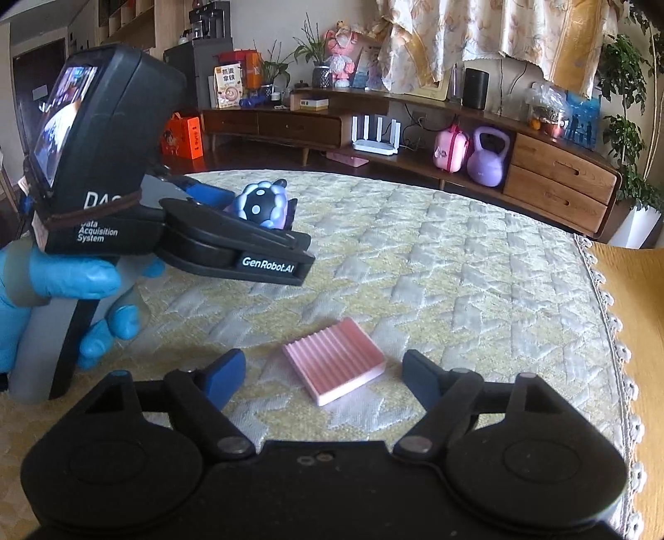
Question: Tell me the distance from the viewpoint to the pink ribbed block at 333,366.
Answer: 6.0 inches

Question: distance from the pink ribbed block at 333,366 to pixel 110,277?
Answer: 4.5 inches

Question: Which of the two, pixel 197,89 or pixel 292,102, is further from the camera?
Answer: pixel 197,89

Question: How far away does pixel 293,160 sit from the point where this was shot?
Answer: 68.8 inches

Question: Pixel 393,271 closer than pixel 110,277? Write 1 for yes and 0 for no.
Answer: 0

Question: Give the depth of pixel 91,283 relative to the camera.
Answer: 3.8 inches

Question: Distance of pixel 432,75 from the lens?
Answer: 47.0 inches

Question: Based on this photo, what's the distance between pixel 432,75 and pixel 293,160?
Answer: 37.3 inches

